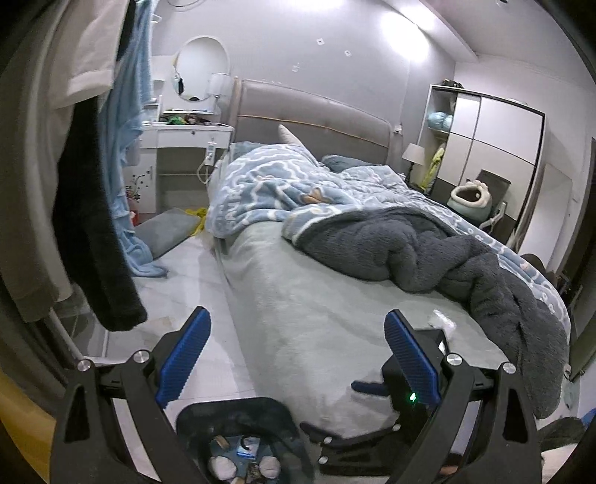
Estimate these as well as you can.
Euclidean the spot at pixel (446,201)–the spot at pixel (212,146) (m) = 2.31
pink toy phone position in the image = pink toy phone not found
blue patterned quilt pixel = (276,185)
3D dist the spot at pixel (365,178) to the white dresser located at (186,137) (m) = 1.25
measured depth of the spot at pixel (338,92) (m) = 1.66
bed position in the image = (316,297)
